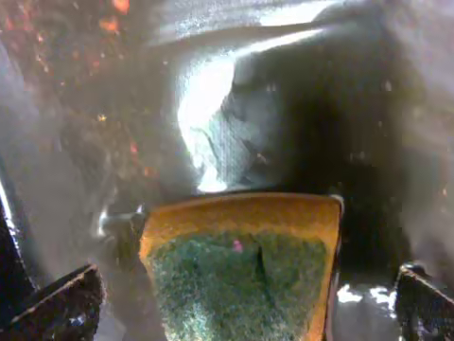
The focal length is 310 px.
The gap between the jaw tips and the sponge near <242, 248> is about 1.9 cm.
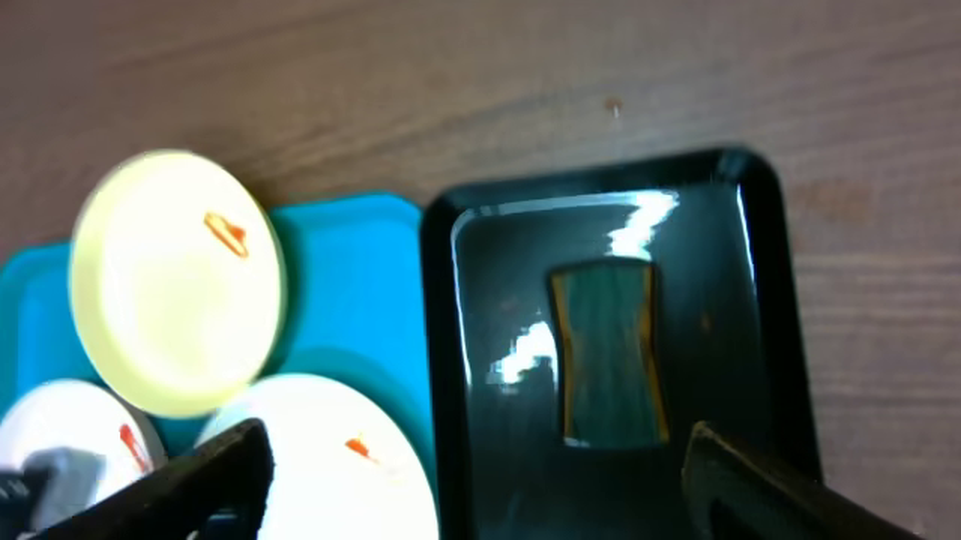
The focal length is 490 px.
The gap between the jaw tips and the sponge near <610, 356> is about 19.9 cm.
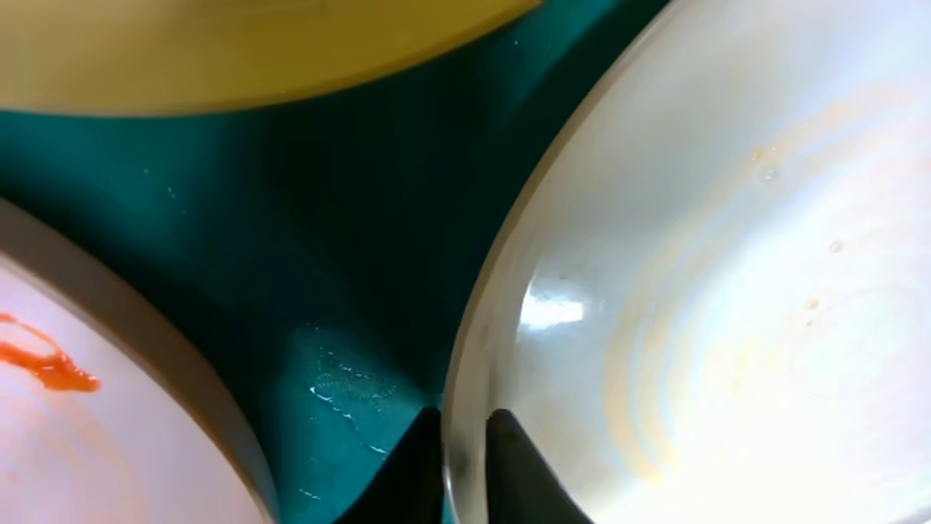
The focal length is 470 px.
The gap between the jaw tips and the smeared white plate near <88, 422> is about 7.3 cm.
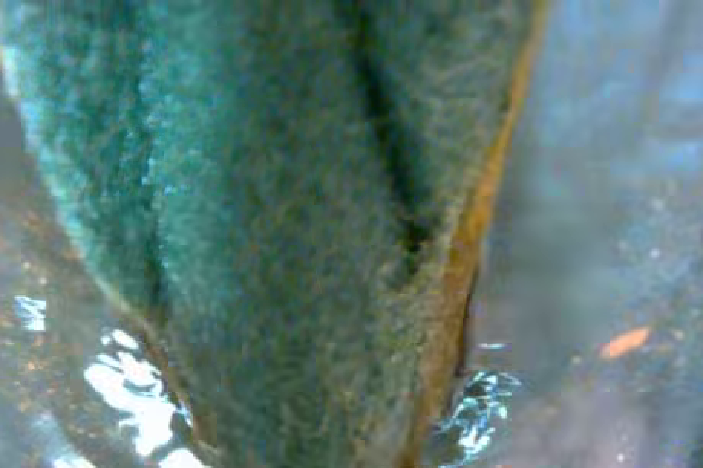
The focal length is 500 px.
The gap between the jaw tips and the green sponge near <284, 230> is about 5.2 cm.
